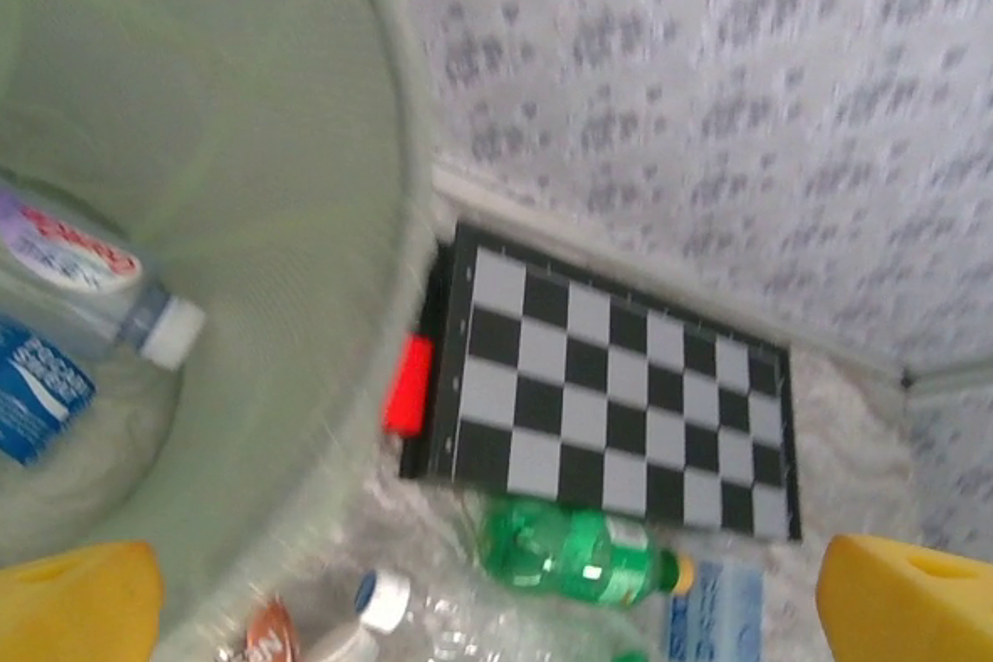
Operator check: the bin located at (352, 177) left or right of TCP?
Left
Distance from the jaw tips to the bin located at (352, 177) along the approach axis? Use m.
0.108 metres
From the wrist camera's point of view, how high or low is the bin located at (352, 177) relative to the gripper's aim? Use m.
Up: 0.032 metres
